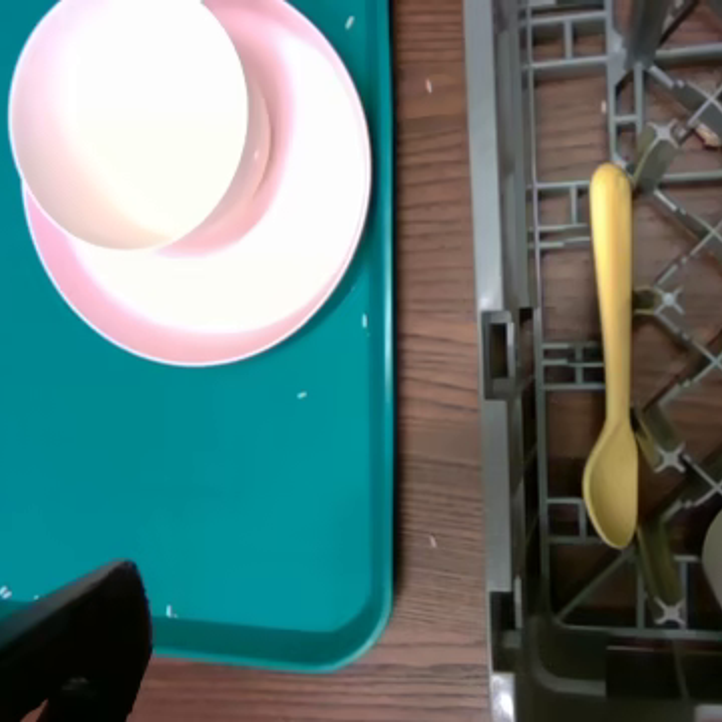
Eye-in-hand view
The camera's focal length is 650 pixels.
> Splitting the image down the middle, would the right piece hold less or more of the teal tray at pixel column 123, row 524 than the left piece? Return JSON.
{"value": "less"}
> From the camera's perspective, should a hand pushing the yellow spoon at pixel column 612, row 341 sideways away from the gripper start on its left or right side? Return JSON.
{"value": "left"}
